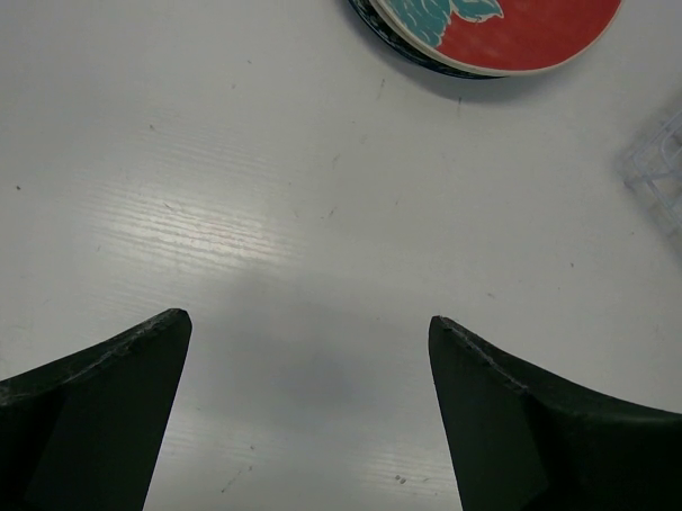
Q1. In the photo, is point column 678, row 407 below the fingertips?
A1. yes

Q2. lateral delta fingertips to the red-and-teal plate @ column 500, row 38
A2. right 128 millimeters

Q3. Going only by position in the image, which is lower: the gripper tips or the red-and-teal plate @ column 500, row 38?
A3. the gripper tips

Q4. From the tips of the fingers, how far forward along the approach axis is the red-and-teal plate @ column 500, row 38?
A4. around 244 millimeters

